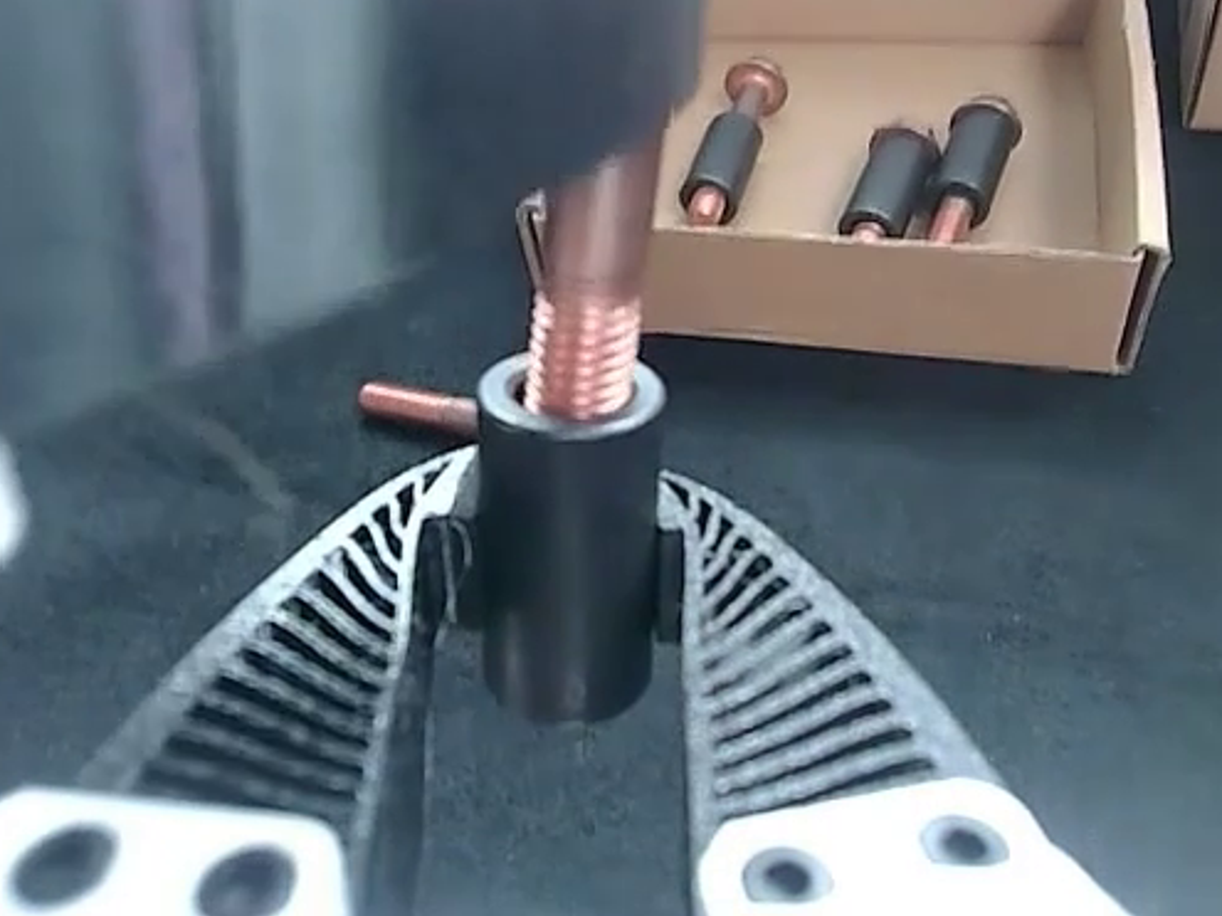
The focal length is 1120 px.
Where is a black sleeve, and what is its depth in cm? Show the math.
Pixel: (573, 534)
Endpoints: (471, 538), (658, 547)
Size in the image = sqrt((658 - 471)^2 + (547 - 538)^2) = 187 px
Physical size ≈ 2.0 cm
Distance from the camera = focal length * physical size / size in the image = 1120 * 2.0 / 187 = 12.0 cm
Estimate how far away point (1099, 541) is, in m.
0.245
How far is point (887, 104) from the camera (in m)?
0.367
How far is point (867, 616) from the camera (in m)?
0.241
